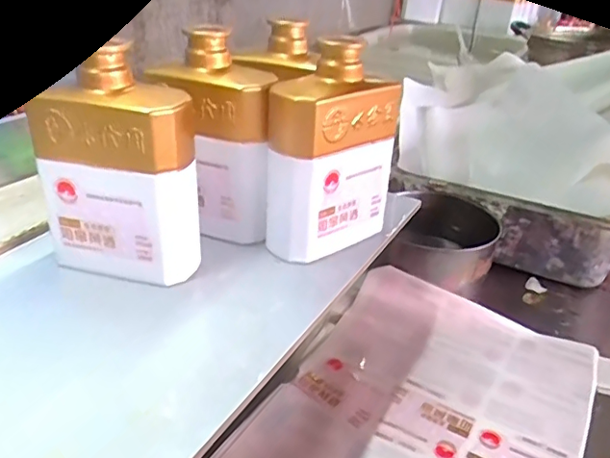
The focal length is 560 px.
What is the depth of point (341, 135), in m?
0.42
